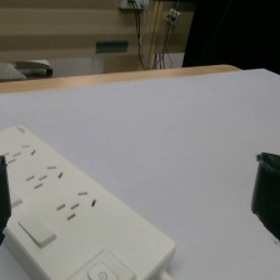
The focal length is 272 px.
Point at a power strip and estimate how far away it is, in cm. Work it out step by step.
Position in the image: (62, 219)
Edge pixels: (30, 275), (100, 183)
Span in pixels = √((100 - 30)² + (275 - 183)²) = 116 px
Real span ≈ 9.1 cm
Depth = focal length · real span / span in pixels = 272 · 9.1 / 116 = 21.3 cm
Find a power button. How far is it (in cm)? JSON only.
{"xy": [100, 279], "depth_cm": 17.0}
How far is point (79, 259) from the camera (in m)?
0.181
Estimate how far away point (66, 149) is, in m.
0.323
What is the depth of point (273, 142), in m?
0.379
